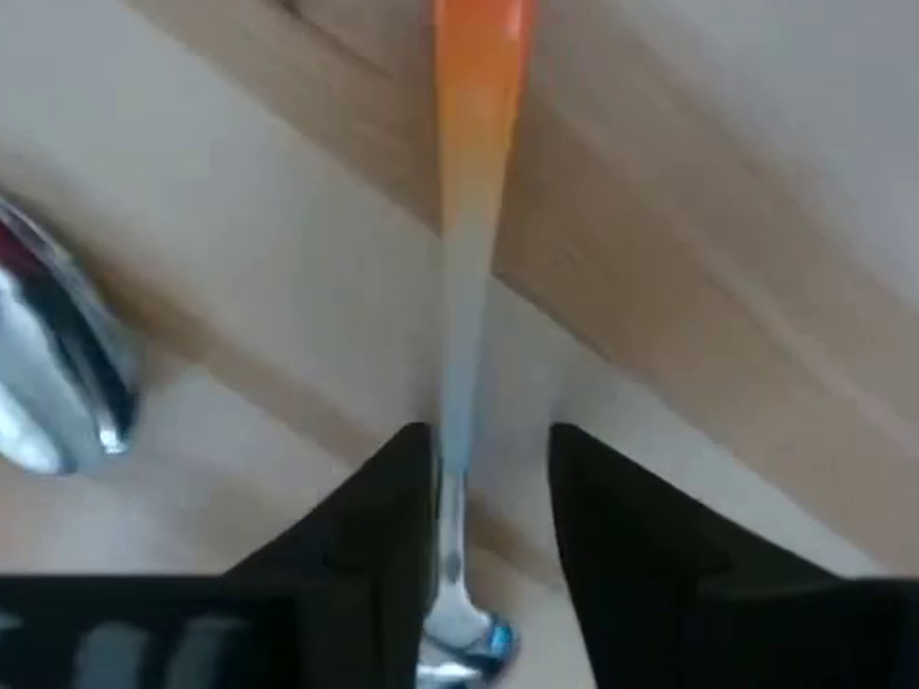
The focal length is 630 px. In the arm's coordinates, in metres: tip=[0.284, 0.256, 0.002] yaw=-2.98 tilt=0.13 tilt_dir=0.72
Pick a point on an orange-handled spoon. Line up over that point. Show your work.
Orange-handled spoon: pixel (481, 72)
Where the gripper would land: (495, 432)
Gap right in the picture ~ -0.004 m
Gap up in the picture ~ 0.060 m
Picture right, in the arm's axes = (cos(yaw), sin(yaw)) = (cos(-2.98), sin(-2.98)) = (-0.987, -0.161)
Picture up, in the arm's axes = (-sin(yaw), cos(yaw)) = (0.161, -0.987)
Move = gap right * picture right + gap up * picture up = -0.004 * (-0.987, -0.161) + 0.060 * (0.161, -0.987) = (0.014, -0.059) m
Goal = tip + move = (0.284, 0.256) + (0.014, -0.059) = (0.298, 0.197) m
Distance to move = sqrt(0.014**2 + (-0.059)**2) = 0.061 m
Lined up already (within 0.02 m)? 0.061 >= 0.02, so no
